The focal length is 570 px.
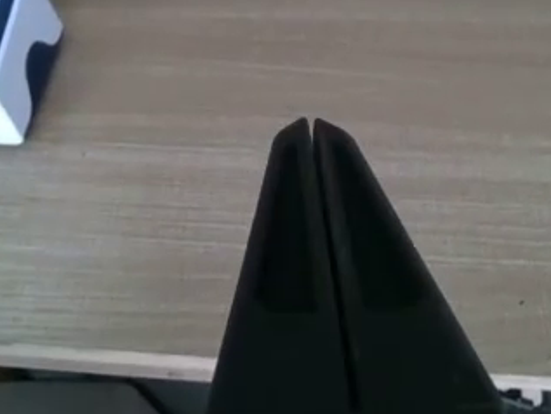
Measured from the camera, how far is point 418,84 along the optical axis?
1.339 ft

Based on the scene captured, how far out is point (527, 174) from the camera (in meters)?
0.378

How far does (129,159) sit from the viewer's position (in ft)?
1.213

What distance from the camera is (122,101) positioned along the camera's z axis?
1.280 ft

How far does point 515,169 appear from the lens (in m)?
0.379

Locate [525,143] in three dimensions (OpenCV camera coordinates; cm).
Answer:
(17.1, -4.4, 38.9)

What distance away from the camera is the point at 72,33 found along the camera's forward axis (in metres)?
0.419

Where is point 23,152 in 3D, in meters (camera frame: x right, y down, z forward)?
(-0.167, -0.036, 0.369)

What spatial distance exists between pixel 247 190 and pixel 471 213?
143mm

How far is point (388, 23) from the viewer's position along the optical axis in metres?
0.434

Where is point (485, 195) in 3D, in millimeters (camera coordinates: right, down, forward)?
(135, -8, 369)

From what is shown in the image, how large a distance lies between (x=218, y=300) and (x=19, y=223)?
0.132 meters

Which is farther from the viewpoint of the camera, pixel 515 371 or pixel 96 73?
pixel 96 73

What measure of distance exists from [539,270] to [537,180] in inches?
2.60

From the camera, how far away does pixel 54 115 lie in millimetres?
383

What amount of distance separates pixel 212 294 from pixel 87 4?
0.259 m

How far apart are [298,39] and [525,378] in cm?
27.1

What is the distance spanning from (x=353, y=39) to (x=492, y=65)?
0.105 meters

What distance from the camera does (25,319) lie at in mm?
321

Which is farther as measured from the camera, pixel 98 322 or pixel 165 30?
pixel 165 30

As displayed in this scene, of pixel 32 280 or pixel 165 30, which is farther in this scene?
pixel 165 30
